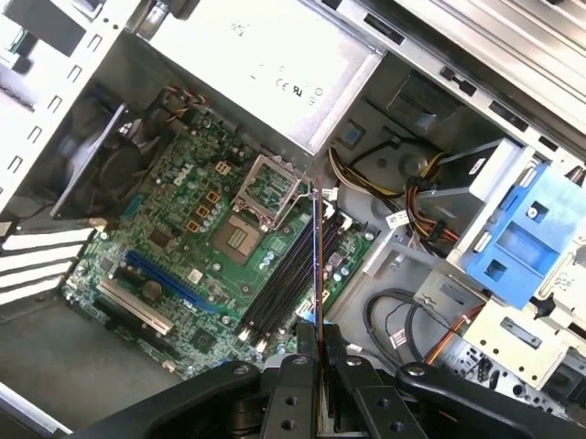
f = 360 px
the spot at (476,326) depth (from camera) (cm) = 22.9
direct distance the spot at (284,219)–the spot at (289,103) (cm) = 16.1
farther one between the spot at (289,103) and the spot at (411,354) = spot at (411,354)
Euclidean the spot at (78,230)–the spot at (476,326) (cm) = 35.1
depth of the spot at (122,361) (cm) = 35.7
